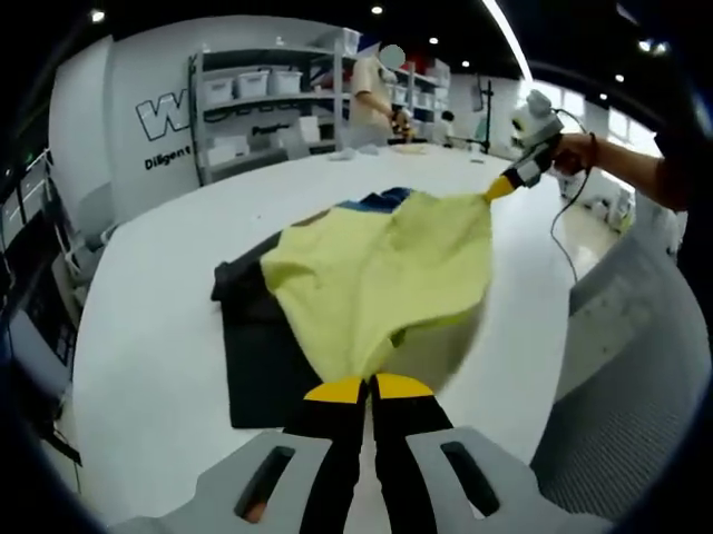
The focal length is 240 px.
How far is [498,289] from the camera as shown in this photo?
0.937 ft

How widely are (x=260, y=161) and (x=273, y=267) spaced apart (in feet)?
8.377

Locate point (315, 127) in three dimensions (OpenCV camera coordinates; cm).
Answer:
(-50.5, -152.8, 225.2)

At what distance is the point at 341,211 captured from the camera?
0.451 m

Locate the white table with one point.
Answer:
(156,289)

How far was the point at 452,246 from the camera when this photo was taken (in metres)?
0.283

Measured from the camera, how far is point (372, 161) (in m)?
0.994

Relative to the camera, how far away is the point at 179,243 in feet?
1.320

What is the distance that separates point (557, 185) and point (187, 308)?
177.0cm

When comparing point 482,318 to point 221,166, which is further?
point 221,166

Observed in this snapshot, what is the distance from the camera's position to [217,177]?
1.965 m

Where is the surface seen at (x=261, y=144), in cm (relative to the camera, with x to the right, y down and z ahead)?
(-119.4, -145.2, 236.4)

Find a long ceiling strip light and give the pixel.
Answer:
(508,39)

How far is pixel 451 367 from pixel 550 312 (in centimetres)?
18.3

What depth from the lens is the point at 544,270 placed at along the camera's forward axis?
0.318 metres

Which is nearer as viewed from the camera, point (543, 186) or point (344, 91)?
point (543, 186)

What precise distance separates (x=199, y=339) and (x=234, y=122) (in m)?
2.735

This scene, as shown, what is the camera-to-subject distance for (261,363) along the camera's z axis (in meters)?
0.199
